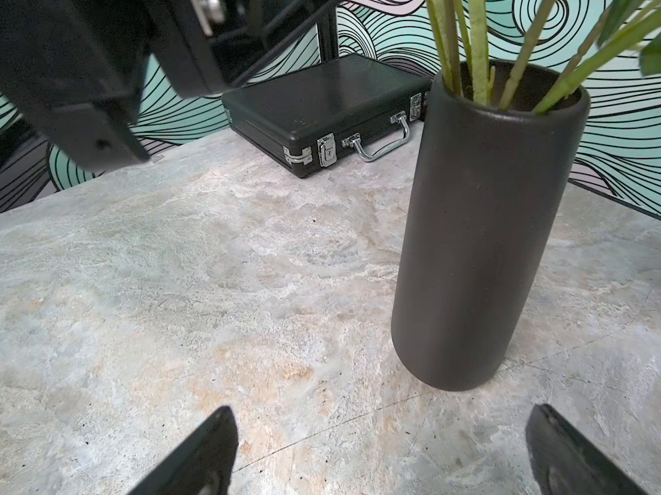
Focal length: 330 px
**In which direction and by how much should the end effector translate sideways to align with the black cylinder vase at (483, 231)? Answer in centimeters.**
5.4 centimeters right

**Tell me how much farther the gripper must advance to line up with the black cylinder vase at (483, 231). Answer in centimeters.**
~9.1 centimeters

**wrist cam says up or down from the gripper axis for the black cylinder vase at (483, 231)?**
Up

